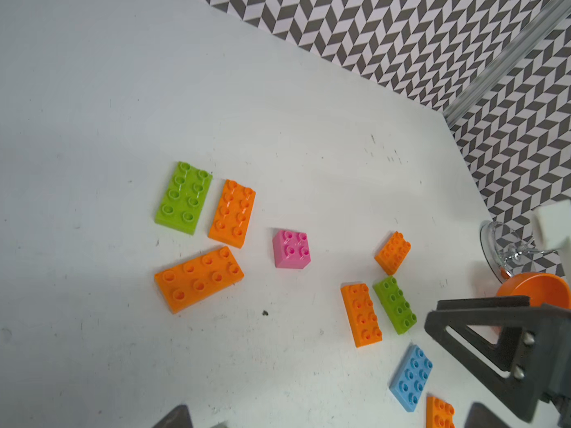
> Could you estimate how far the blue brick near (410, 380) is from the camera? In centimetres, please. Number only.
29.8
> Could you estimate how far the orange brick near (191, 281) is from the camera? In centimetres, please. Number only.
22.5
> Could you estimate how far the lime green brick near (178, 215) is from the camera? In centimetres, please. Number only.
24.2
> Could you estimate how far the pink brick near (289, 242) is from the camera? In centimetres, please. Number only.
27.9
